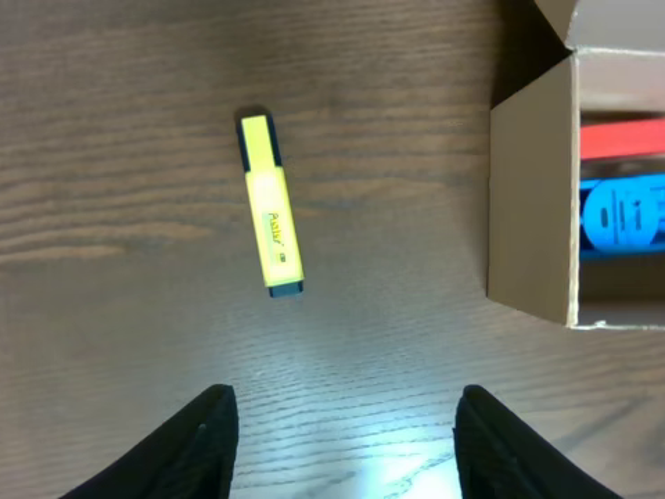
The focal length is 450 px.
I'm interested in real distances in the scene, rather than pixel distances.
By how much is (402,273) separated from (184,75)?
0.197m

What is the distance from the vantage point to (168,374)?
30.3 cm

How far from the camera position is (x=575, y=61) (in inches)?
8.47

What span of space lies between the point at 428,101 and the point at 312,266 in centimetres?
13.9

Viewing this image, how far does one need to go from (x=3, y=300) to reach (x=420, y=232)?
11.01 inches

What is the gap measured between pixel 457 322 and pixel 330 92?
182mm

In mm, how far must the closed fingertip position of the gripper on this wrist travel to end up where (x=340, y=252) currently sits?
216

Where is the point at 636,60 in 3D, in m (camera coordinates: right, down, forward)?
(0.153, -0.095, 0.222)

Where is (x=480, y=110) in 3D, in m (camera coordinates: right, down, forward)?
(0.103, -0.098, 0.313)

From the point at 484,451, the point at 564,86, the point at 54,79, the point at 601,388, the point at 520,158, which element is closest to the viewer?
the point at 484,451

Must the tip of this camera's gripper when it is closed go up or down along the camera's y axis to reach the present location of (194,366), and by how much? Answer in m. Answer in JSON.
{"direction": "down", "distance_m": 0.045}

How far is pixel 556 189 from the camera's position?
23.3cm

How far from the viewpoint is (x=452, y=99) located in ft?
1.020

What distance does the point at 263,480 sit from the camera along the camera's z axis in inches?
12.19

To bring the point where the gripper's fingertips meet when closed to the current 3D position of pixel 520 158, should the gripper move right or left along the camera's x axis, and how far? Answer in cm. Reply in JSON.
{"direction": "right", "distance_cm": 11.4}

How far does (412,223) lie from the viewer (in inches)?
12.26

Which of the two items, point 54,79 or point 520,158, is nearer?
point 520,158

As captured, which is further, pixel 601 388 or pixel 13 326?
pixel 601 388

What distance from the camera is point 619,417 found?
1.071 ft

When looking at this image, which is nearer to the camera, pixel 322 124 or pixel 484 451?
pixel 484 451

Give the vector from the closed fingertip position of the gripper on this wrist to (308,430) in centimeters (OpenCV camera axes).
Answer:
(-1.8, 9.1, 21.5)

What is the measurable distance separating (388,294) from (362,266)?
2.7 cm

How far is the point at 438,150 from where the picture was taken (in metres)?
0.311

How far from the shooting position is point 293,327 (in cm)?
30.8

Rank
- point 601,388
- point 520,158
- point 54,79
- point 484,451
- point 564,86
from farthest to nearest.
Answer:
point 601,388, point 54,79, point 520,158, point 564,86, point 484,451

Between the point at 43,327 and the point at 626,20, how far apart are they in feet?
1.298

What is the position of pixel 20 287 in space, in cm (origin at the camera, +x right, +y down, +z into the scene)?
(-20.4, 2.5, 29.5)
